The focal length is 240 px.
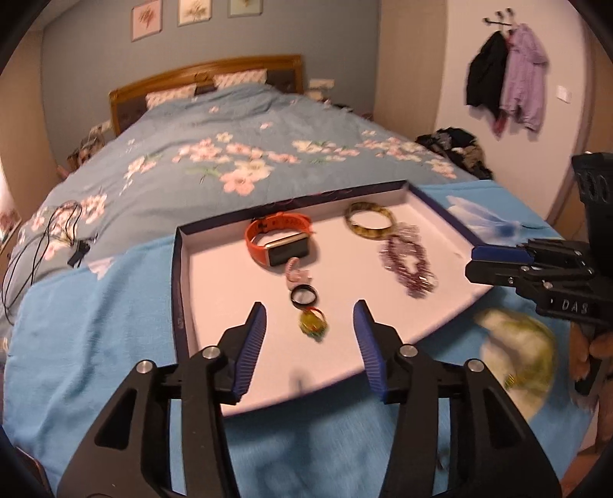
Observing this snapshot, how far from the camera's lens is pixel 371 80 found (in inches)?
79.89

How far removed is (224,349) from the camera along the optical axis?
0.079 meters

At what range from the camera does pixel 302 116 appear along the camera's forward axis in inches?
44.13

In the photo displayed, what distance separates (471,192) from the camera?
1.176 feet

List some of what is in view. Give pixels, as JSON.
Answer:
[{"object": "yellow-green ring", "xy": [313, 325]}]

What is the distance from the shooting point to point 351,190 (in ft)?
0.905

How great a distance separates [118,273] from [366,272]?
10.21 inches

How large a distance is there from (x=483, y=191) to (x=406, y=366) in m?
0.462

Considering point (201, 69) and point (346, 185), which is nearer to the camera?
point (346, 185)

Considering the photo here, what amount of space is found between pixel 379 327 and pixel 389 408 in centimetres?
8.3

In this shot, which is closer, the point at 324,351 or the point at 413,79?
the point at 324,351

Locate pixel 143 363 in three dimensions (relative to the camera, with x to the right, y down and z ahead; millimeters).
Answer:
(-60, 42, 62)

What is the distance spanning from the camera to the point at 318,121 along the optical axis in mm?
1026

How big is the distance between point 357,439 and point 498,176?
1.785 m

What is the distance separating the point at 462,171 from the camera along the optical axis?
66.8 cm

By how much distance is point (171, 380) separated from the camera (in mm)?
63

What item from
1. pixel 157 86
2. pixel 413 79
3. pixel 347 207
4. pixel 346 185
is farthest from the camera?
pixel 413 79

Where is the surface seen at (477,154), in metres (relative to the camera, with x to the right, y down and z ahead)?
(1.158, -0.635, 1.235)
